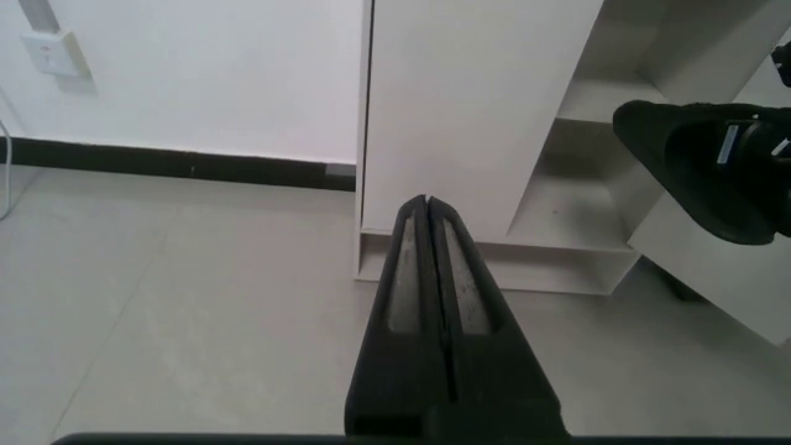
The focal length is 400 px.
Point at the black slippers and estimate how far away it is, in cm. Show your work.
Location: (705, 161)
Opposite edges: (699, 225), (703, 104)
Apparent size = sqrt((703 - 699)^2 + (225 - 104)^2) = 121 px
True size ≈ 9.1 cm
Depth = focal length * true size / apparent size = 400 * 9.1 / 121 = 30.1 cm
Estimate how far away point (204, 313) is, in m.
0.576
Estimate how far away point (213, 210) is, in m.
0.709
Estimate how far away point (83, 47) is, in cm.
60.3
